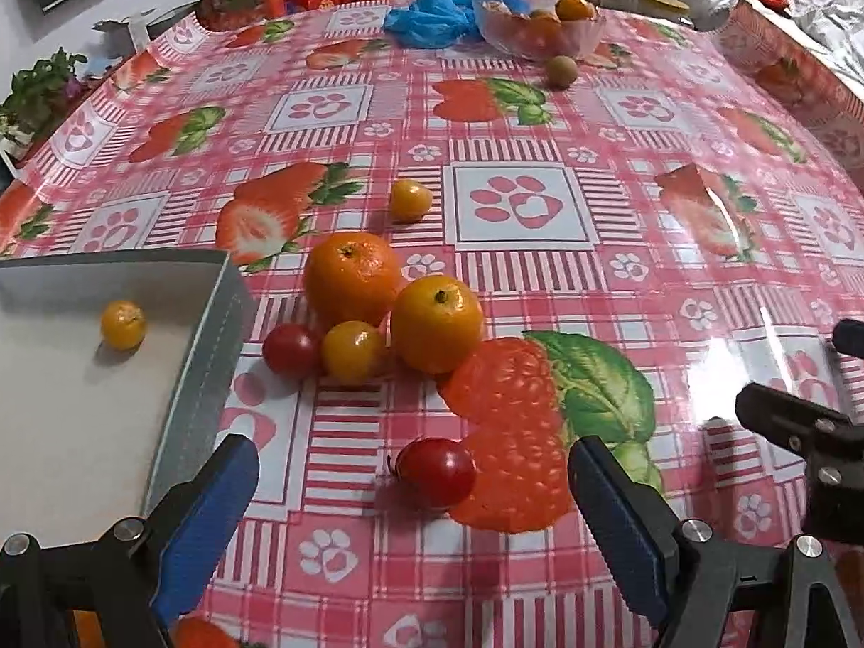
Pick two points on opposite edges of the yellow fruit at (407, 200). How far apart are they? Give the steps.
Physical size ≈ 2.1 cm
Opposite edges: (389, 200), (432, 200)
Apparent size = 432 - 389 = 43 px
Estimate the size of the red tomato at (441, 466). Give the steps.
Physical size ≈ 2.1 cm
Opposite edges: (415, 492), (463, 445)
Apparent size = sqrt((463 - 415)^2 + (492 - 445)^2) = 67 px
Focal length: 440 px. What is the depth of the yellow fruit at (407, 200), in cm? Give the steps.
Depth = focal length * physical size / apparent size = 440 * 2.1 / 43 = 21.5 cm
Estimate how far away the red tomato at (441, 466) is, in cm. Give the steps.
Depth = focal length * physical size / apparent size = 440 * 2.1 / 67 = 13.8 cm
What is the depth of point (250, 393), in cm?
16.8
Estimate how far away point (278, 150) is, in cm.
26.9
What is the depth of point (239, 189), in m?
0.248
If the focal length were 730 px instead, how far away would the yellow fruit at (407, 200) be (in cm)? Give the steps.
Depth = focal length * physical size / apparent size = 730 * 2.1 / 43 = 35.7 cm
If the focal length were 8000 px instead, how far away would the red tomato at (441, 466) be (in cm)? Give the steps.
Depth = focal length * physical size / apparent size = 8000 * 2.1 / 67 = 250.7 cm
